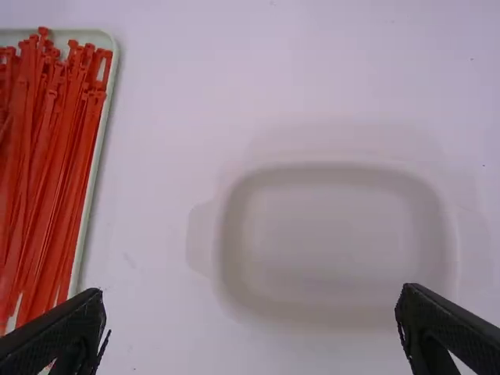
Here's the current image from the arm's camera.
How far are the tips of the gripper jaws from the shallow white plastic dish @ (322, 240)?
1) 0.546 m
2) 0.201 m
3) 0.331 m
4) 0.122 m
2
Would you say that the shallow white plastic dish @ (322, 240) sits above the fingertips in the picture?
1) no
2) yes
2
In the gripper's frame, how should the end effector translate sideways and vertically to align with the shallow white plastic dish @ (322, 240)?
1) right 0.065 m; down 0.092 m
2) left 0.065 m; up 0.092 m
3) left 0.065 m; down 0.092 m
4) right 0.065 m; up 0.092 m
1
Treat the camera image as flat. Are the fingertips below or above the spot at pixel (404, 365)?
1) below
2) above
2
